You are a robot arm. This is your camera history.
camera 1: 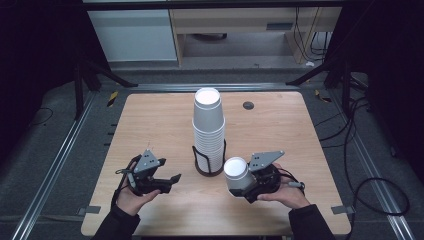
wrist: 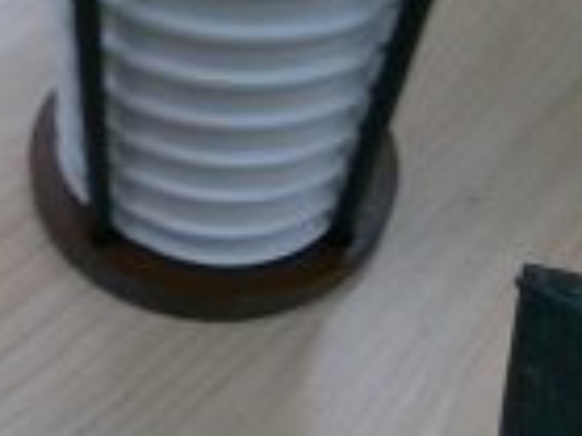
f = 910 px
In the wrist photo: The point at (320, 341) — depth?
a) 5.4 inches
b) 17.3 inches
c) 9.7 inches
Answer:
c)
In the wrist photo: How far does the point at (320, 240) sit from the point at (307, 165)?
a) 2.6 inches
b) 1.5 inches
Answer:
b)
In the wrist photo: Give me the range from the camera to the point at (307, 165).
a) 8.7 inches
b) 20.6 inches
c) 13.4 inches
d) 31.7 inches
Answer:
a)
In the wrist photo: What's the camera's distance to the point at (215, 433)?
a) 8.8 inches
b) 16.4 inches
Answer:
a)
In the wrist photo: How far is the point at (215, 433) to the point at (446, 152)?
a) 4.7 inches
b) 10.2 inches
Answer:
a)
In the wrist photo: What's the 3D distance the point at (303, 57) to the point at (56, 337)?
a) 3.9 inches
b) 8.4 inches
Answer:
a)
